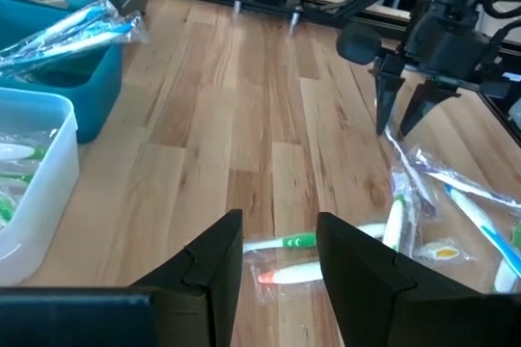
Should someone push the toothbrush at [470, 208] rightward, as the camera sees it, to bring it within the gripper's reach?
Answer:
No.
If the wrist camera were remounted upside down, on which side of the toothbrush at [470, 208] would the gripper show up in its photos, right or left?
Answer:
Right.
